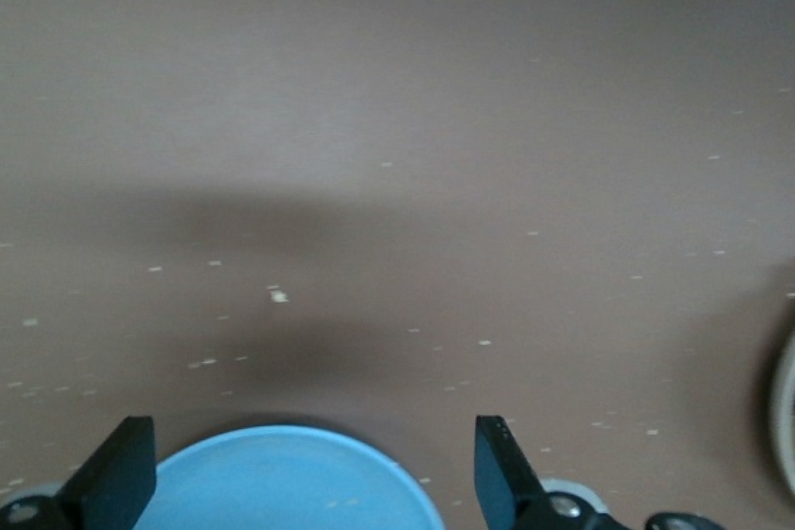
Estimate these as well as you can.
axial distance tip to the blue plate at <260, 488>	5 inches.
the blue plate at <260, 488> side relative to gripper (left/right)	Left.
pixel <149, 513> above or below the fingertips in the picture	Below.
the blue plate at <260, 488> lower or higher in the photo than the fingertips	Lower.
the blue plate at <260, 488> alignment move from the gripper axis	2 inches to the left, 4 inches down.
